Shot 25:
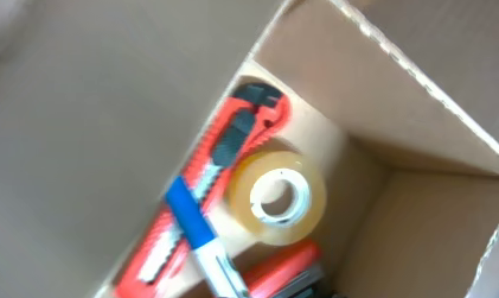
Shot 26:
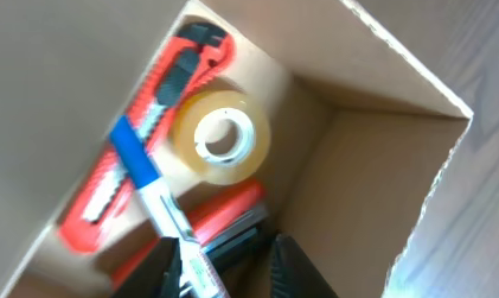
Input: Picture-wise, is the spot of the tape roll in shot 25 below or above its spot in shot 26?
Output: below
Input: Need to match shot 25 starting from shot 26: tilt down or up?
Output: up
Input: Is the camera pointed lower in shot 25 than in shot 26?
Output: no
